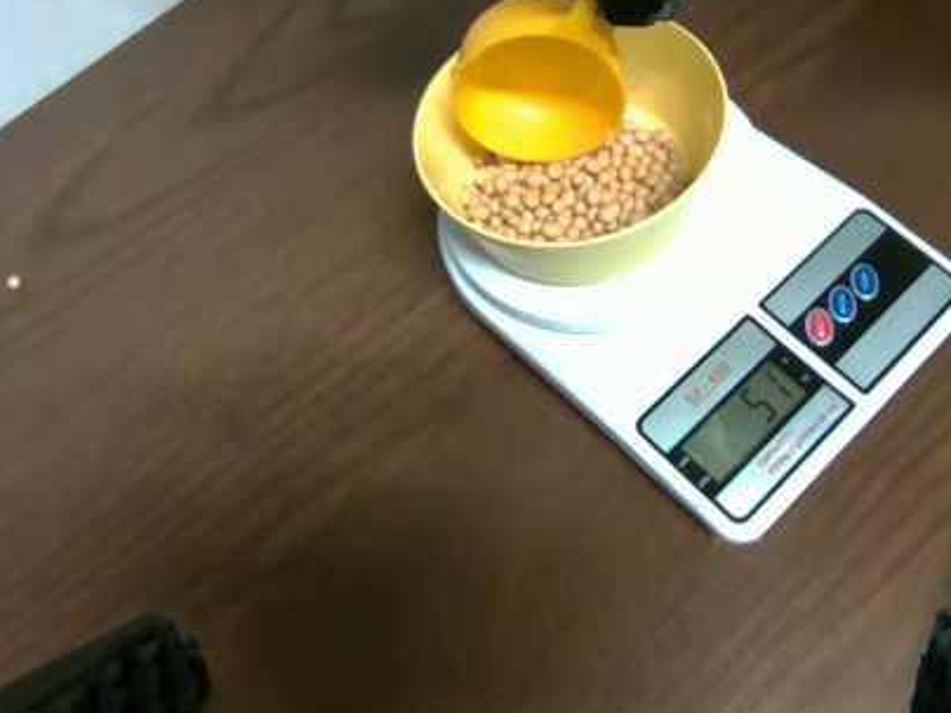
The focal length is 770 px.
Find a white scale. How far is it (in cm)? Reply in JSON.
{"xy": [730, 356], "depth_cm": 30.3}
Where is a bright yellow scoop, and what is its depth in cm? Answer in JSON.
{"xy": [542, 100], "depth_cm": 29.3}
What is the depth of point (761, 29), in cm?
41.1
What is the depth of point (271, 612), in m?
0.299
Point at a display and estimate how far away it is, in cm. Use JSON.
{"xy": [766, 398], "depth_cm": 29.7}
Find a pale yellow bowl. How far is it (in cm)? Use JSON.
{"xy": [679, 90], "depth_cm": 30.9}
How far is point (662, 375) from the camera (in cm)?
30.1
